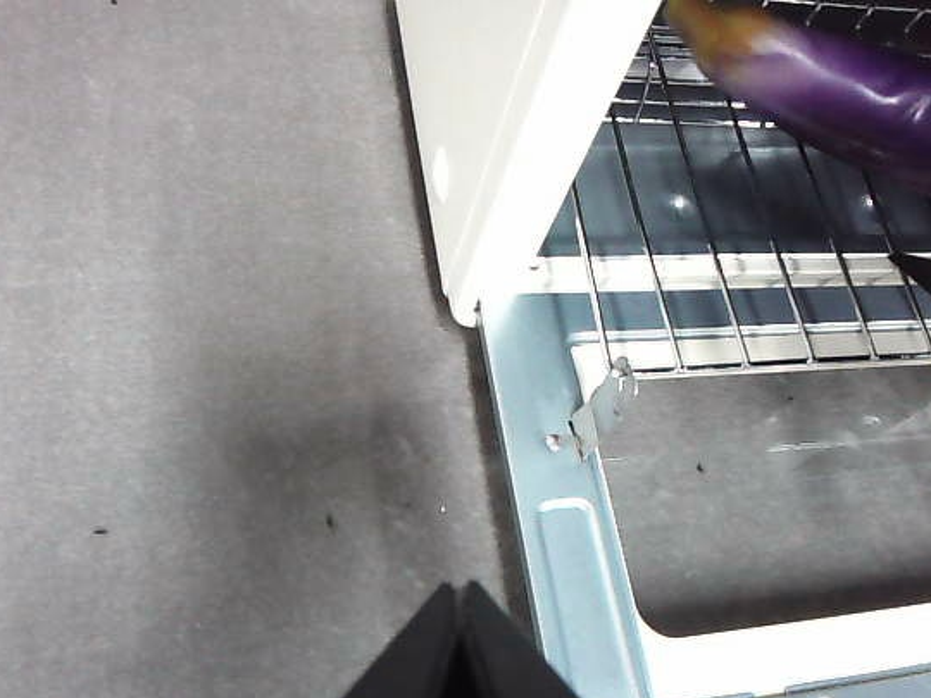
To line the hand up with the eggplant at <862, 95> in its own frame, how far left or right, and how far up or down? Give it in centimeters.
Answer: Right: 11.9 centimeters / up: 7.8 centimeters.
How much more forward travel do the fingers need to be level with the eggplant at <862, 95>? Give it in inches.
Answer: Around 5.9 inches.
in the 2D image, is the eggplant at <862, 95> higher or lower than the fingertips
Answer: Higher.
